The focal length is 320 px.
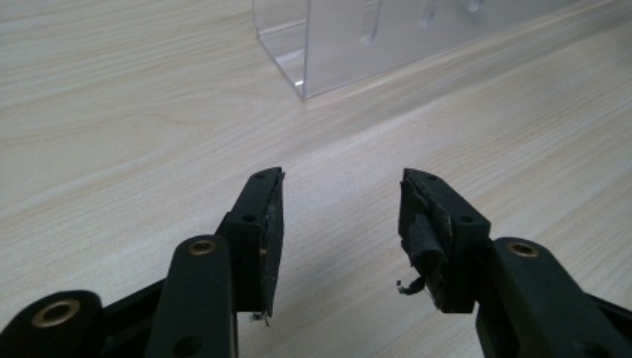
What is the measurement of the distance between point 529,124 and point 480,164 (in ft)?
0.158

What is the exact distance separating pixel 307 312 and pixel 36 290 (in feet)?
0.328

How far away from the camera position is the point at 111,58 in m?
0.186

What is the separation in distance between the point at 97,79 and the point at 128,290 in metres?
0.122

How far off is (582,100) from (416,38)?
11.1 cm

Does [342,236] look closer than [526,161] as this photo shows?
Yes

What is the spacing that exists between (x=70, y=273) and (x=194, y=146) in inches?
2.81

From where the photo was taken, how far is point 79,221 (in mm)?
132

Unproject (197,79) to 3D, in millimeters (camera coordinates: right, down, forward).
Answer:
(-66, -56, 182)

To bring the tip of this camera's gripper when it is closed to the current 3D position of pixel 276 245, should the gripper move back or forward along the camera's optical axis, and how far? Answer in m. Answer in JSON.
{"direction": "back", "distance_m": 0.022}

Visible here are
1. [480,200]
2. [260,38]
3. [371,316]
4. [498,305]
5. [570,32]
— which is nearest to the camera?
[498,305]

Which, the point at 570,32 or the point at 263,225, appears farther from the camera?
the point at 570,32

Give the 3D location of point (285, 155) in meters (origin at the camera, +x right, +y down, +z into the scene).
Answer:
(-0.014, -0.011, 0.158)

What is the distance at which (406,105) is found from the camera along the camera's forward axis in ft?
0.601

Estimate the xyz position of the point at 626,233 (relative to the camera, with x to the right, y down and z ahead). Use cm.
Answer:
(14.4, 2.5, 14.8)

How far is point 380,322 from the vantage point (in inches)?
4.71

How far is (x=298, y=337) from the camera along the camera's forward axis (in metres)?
0.115

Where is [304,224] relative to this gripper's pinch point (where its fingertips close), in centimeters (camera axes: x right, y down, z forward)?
(-1.5, 1.3, 2.7)

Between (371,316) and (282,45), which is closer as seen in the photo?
(371,316)

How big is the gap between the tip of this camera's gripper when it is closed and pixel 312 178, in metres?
0.042

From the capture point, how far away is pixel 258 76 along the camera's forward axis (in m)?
0.187

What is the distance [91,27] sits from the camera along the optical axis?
200 millimetres

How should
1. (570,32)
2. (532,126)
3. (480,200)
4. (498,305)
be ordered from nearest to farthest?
(498,305) → (480,200) → (532,126) → (570,32)

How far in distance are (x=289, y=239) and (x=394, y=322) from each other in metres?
0.051

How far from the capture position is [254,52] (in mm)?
198

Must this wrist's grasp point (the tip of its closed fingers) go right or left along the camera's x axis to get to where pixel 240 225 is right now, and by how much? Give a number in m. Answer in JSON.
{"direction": "left", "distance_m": 0.027}

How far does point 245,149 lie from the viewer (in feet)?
0.519
